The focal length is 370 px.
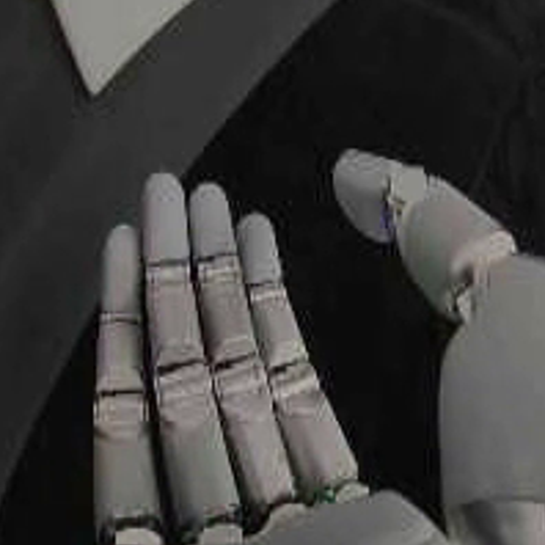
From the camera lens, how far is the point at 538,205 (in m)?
0.64

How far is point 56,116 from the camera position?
5.83 inches

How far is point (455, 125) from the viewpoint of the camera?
0.66 meters

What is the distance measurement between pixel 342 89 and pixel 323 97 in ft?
0.14

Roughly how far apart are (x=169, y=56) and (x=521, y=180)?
2.444 ft

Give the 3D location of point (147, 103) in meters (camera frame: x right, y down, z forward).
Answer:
(-0.072, -0.074, 0.197)

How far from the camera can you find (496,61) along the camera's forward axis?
0.72 metres

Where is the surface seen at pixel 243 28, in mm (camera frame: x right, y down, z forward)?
(-24, -128, 228)

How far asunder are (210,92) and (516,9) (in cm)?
100.4

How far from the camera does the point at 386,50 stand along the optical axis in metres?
0.69

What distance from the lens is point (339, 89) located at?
66.4 centimetres

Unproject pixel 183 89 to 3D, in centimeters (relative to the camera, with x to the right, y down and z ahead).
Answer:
(-5.8, -8.8, 21.7)

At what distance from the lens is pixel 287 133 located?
2.050 feet

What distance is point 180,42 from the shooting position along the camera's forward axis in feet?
0.62

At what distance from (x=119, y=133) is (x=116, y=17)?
0.06m

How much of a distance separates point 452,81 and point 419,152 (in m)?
0.19

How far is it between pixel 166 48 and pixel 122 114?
0.04 metres

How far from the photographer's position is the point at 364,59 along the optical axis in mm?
684
